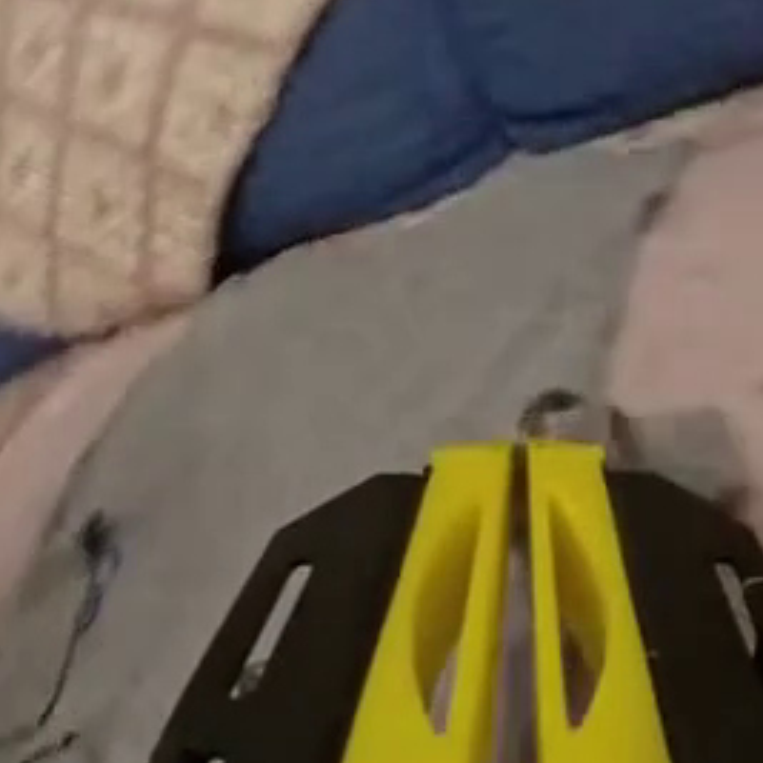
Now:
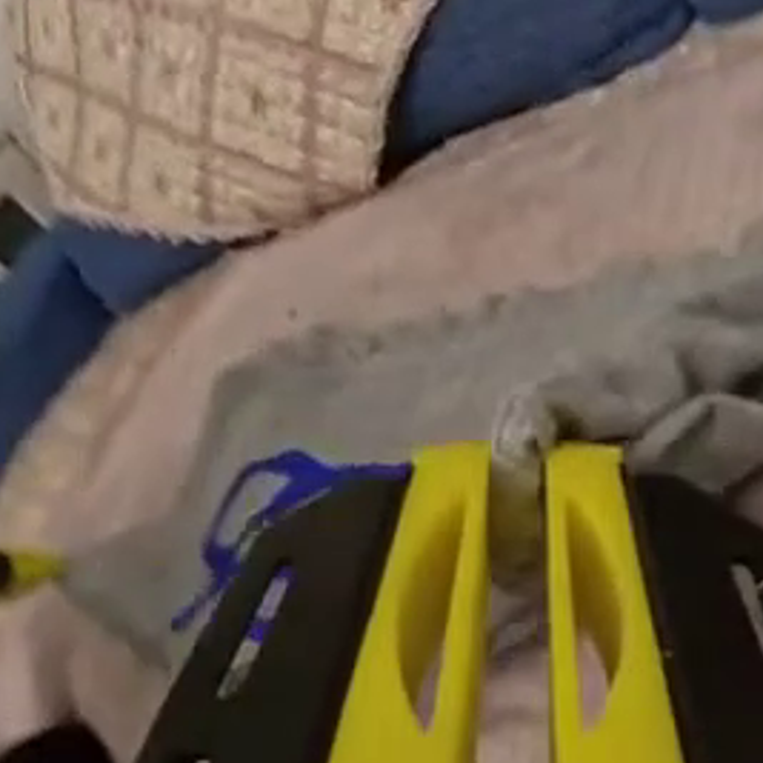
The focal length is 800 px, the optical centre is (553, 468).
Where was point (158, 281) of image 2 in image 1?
[8, 368]
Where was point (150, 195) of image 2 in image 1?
[0, 286]
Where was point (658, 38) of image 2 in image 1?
[471, 168]
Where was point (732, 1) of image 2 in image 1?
[542, 135]
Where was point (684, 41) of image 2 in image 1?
[495, 172]
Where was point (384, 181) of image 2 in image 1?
[213, 290]
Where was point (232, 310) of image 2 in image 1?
[77, 401]
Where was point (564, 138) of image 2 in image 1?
[366, 270]
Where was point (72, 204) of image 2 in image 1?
out of view
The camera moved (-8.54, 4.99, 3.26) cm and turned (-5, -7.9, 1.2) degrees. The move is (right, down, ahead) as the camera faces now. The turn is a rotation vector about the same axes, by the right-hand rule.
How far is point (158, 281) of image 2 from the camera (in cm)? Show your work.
In image 1: (8, 368)
Lens distortion: too large to triangulate
Estimated depth ~ 115.5 cm
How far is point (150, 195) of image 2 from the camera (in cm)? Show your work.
In image 1: (0, 286)
Lens distortion: too large to triangulate
Estimated depth ~ 100.5 cm
